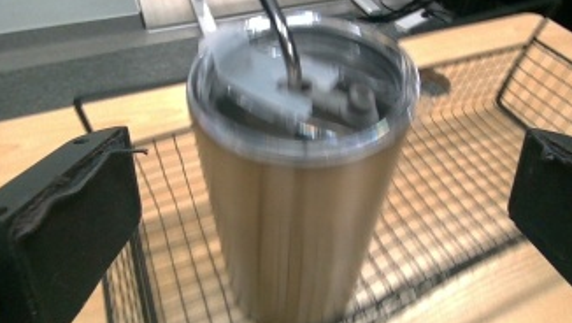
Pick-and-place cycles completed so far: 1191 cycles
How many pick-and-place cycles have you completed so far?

I have completed 1191 pick-and-place cycles so far.

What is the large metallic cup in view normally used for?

Holding drinks.

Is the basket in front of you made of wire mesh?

Yes, the basket is made of wire mesh.

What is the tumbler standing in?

The tumbler is standing in a wire basket.

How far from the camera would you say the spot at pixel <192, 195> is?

30.5 centimeters

